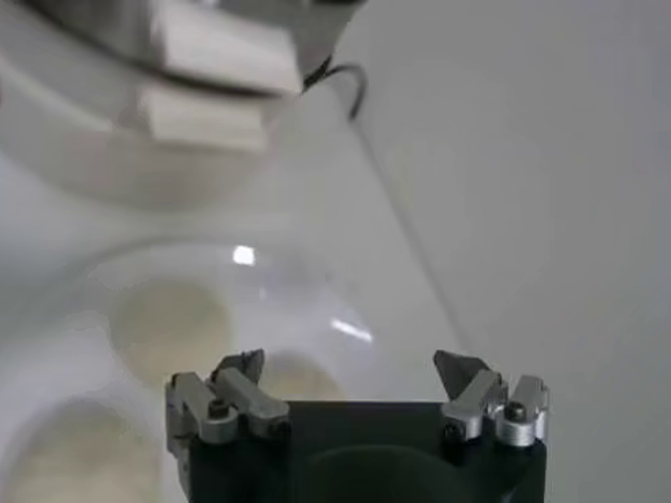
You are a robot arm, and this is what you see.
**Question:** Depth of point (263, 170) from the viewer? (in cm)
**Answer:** Point (263, 170) is at a depth of 46.3 cm.

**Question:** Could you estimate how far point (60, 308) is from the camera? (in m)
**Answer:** In this image, the depth of point (60, 308) is roughly 0.291 m.

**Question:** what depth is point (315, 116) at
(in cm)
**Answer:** Point (315, 116) sits 55.6 cm from the camera.

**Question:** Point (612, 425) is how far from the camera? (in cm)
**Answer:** In camera coordinates, point (612, 425) has a depth of 40.6 cm.

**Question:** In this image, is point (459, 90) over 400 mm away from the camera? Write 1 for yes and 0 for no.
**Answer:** 1

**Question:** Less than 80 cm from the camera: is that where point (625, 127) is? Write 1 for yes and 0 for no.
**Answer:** 1

